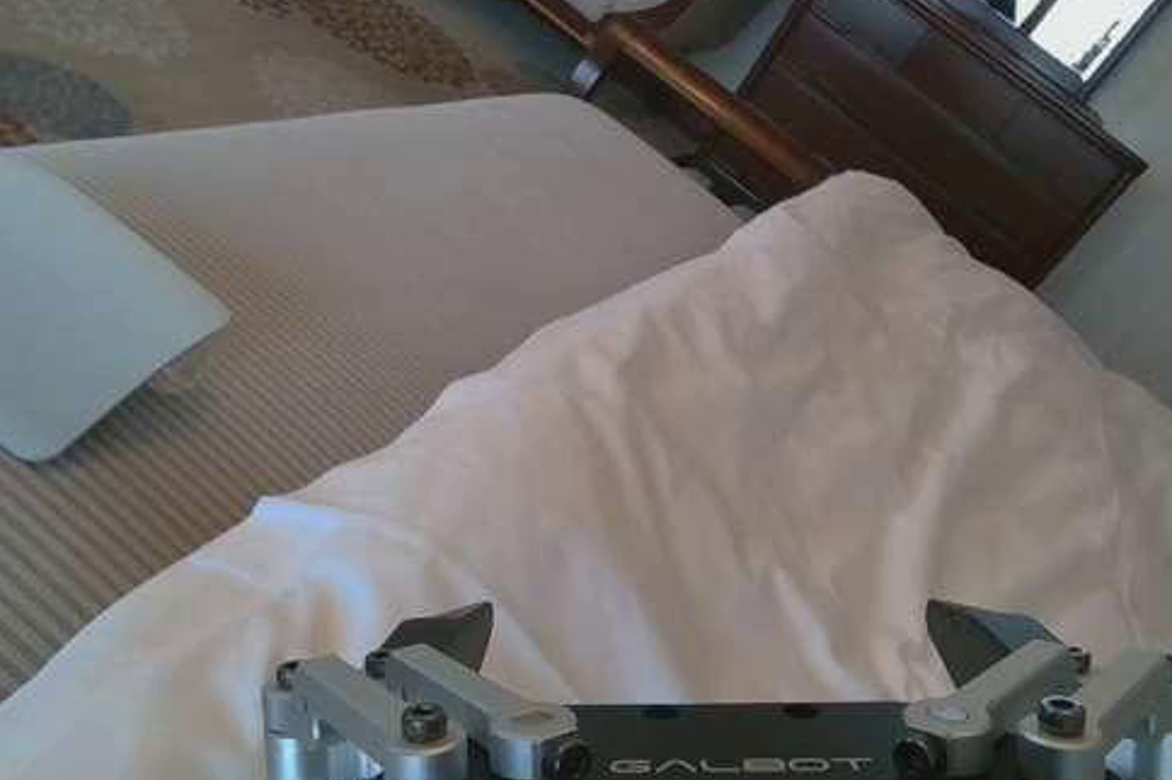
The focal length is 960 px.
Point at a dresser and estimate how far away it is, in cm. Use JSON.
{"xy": [885, 81], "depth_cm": 284.4}
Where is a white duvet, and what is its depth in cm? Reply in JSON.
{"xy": [713, 492], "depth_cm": 55.3}
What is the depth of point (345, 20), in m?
2.48
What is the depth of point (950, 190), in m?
2.87
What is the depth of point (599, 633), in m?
0.40
